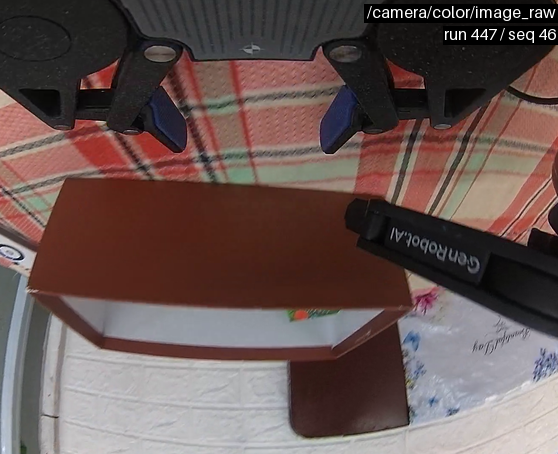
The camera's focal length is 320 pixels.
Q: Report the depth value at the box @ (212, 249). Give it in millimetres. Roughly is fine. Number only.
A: 214
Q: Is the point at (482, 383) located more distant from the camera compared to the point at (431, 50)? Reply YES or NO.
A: YES.
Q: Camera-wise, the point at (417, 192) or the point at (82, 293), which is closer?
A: point at (82, 293)
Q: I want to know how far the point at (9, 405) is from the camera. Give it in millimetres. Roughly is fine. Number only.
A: 421
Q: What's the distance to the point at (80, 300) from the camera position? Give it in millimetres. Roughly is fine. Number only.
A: 258
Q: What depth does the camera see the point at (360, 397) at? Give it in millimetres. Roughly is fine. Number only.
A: 486
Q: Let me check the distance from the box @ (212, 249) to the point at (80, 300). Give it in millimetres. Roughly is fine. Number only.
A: 163
